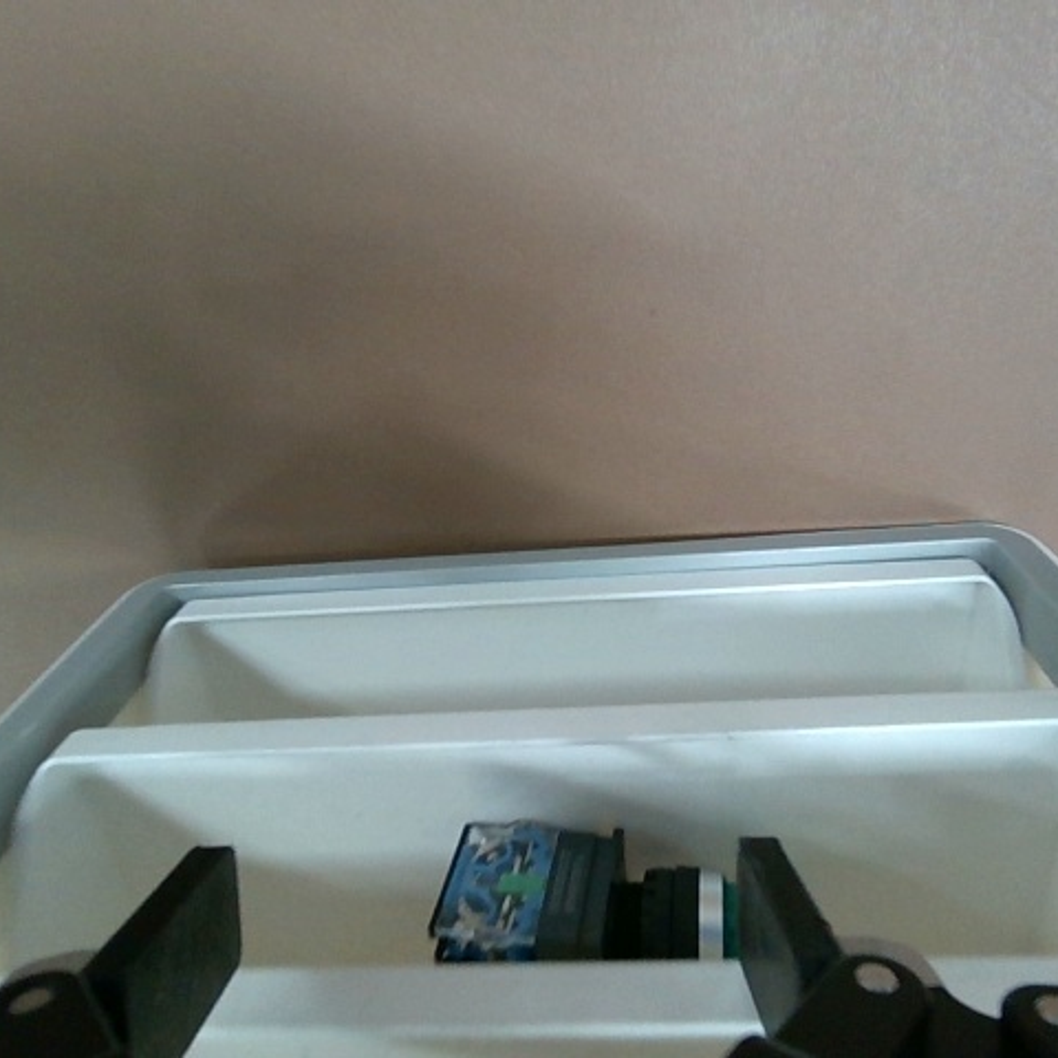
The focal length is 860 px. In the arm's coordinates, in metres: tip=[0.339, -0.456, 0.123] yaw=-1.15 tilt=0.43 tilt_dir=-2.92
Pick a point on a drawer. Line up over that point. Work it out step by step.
Drawer: at (563, 750)
Where the gripper would land: (493, 861)
Offset right in the picture: about 0.011 m
Offset up in the picture: about -0.004 m
Picture right, in the arm's axes = (cos(yaw), sin(yaw)) = (cos(-1.15), sin(-1.15)) = (0.408, -0.913)
Picture up, in the arm's axes = (-sin(yaw), cos(yaw)) = (0.913, 0.408)
Move = offset right * picture right + offset up * picture up = 0.011 * (0.408, -0.913) + (-0.004) * (0.913, 0.408) = (0.001, -0.012) m
Goal = tip + move = (0.339, -0.456) + (0.001, -0.012) = (0.340, -0.468) m
Distance to move = sqrt(0.001^2 + (-0.012)^2) = 0.012 m
Lined up before the move (within 0.02 m)? 0.012 < 0.02, so yes
